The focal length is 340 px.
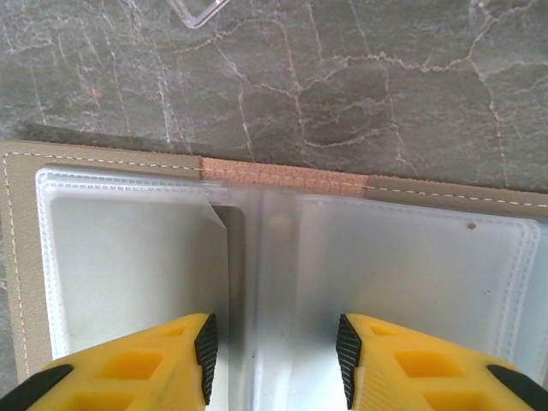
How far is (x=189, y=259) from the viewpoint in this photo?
0.294ft

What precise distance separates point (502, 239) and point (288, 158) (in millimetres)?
57

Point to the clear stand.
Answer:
[196, 8]

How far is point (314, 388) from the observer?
0.10 m

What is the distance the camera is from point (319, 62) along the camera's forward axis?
0.08 m

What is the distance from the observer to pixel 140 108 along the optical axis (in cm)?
9.0

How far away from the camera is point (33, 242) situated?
0.10 meters

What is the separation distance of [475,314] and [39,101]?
13.1 centimetres

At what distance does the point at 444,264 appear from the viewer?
0.273 feet

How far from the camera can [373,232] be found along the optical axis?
8.3 cm

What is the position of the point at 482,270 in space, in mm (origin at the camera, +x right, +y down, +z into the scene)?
(51, 17, 83)

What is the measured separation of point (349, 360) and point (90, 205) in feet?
0.26

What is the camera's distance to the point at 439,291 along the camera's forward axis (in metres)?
0.08

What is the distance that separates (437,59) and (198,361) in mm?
89

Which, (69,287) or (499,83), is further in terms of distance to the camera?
(69,287)

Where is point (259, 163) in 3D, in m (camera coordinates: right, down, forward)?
(-0.005, -0.010, 0.088)

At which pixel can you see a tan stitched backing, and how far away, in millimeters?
(17, 257), 99 millimeters
